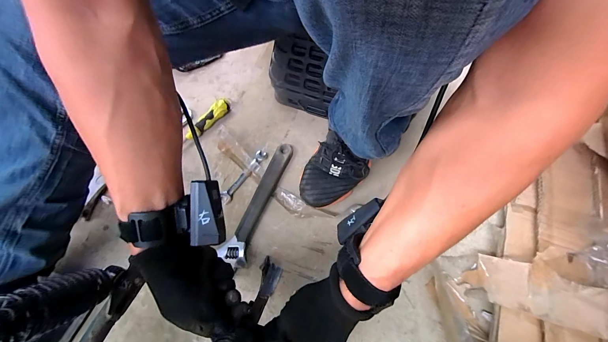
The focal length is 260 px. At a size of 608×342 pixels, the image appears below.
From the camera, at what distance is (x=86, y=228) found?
1.608 feet

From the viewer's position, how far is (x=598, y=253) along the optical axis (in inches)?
15.50

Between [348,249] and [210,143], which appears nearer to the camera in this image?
[348,249]

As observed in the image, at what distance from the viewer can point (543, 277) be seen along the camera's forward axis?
15.29 inches

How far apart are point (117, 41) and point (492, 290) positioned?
550mm

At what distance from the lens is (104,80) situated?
20.9 cm

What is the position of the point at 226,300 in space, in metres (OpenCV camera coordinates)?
(-0.089, 0.149, 0.301)

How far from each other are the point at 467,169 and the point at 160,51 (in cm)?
27.7

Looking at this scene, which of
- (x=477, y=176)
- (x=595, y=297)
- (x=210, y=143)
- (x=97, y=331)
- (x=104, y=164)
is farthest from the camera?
(x=210, y=143)

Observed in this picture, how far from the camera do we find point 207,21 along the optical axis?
0.345 meters

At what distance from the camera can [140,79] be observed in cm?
22.7

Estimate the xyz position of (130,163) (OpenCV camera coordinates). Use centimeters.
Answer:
(-15.6, -0.7, 23.5)

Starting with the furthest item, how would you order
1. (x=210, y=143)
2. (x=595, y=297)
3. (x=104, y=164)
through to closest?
(x=210, y=143) → (x=595, y=297) → (x=104, y=164)

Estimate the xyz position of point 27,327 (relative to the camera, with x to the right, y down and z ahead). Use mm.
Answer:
(-251, 143, 238)

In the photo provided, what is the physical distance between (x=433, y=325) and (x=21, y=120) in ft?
2.042

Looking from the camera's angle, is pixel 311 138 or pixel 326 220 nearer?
pixel 326 220

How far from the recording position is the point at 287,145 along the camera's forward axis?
1.783ft

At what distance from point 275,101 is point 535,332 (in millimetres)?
598

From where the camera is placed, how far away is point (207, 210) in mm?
274

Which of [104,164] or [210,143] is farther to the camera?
[210,143]

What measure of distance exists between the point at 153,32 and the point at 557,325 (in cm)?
60.5

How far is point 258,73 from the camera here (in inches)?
25.79

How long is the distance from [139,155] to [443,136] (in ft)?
0.847
